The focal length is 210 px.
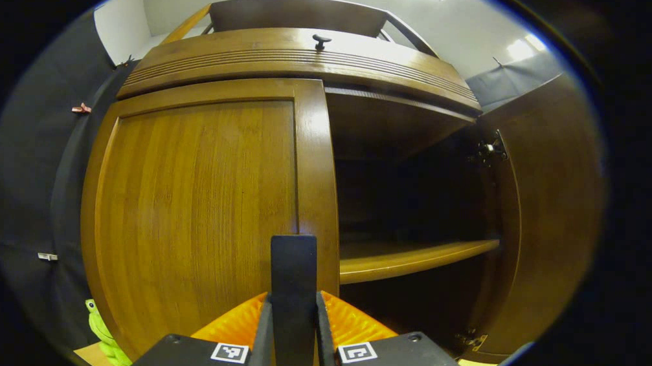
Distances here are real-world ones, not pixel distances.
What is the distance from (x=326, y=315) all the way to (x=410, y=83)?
312 millimetres

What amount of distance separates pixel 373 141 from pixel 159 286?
1.405ft

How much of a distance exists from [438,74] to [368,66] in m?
0.155

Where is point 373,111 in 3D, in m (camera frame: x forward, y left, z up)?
(0.273, -0.070, 0.114)

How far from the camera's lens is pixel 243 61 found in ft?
0.665

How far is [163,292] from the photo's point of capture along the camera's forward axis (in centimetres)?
12.8

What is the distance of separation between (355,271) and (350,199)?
0.357m

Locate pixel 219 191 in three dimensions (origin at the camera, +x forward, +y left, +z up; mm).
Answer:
(166, 94, -8)

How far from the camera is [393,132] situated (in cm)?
35.2

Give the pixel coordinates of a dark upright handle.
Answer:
[292,297]

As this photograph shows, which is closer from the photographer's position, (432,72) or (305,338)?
(305,338)

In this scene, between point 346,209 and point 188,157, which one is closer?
point 188,157

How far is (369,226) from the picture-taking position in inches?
21.55

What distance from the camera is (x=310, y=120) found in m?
0.199

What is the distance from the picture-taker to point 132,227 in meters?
0.135

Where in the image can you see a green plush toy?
(103, 339)

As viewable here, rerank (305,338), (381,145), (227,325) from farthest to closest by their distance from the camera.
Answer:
(381,145)
(305,338)
(227,325)

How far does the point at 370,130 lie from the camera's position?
1.125ft

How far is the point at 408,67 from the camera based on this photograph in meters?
0.265
